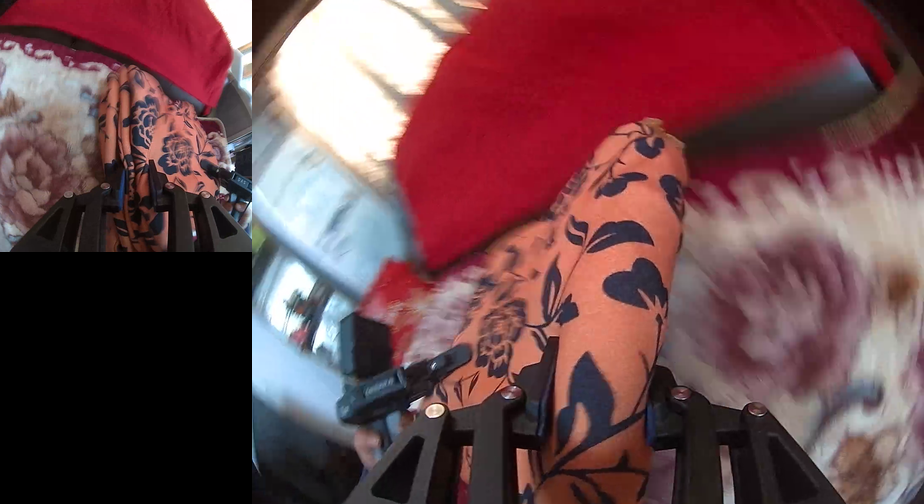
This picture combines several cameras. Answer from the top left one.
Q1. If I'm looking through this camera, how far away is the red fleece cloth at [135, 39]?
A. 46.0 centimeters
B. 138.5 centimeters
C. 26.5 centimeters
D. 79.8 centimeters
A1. C.

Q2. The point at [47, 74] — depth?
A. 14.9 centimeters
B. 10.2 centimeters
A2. A.

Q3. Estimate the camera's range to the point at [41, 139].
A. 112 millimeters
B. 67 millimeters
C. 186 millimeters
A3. A.

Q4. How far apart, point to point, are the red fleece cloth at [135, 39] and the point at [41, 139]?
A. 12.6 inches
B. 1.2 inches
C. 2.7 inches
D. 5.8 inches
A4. A.

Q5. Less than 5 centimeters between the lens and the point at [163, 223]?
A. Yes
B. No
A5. B.

